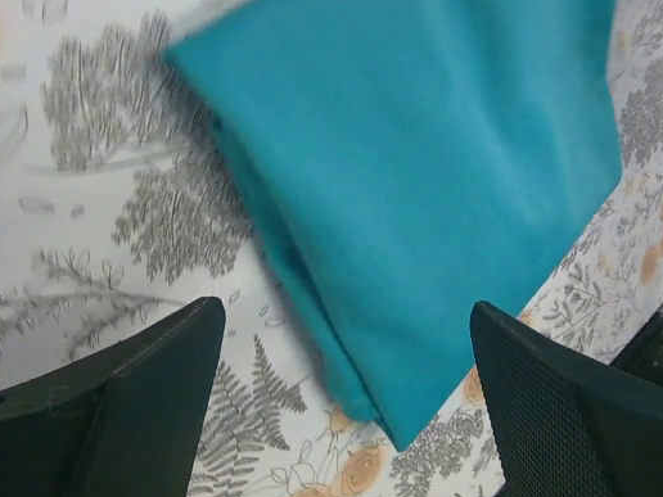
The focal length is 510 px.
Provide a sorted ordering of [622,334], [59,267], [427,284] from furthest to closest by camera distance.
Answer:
[622,334], [427,284], [59,267]

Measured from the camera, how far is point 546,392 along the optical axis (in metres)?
0.090

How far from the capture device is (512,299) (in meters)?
0.252

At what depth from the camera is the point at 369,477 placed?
267 millimetres

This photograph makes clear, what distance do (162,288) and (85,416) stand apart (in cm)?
10.7

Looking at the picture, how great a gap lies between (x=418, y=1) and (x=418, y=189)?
74mm

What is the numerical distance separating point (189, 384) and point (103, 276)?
0.210ft

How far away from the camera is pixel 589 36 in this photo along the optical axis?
0.257 meters

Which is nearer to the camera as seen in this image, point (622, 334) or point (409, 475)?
point (409, 475)

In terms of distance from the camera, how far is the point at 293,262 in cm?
19.3

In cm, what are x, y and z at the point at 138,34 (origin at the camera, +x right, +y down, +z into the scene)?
(-6.1, -6.7, 15.9)

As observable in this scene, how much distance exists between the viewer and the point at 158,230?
0.174m

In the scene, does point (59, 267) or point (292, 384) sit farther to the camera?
point (292, 384)

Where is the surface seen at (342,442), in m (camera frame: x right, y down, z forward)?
(0.006, 0.096, 0.249)

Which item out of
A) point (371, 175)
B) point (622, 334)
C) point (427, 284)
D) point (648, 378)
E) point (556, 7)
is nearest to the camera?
point (371, 175)

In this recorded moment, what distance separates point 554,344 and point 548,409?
0.019m

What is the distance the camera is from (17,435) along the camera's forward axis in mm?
60

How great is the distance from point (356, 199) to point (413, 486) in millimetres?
195

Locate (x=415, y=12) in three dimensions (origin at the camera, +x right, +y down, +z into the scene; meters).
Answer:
(0.033, -0.094, 0.198)

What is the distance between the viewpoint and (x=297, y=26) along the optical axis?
0.174m

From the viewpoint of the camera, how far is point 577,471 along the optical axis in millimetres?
78

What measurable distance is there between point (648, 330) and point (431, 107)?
0.429 metres

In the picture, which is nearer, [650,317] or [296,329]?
[296,329]
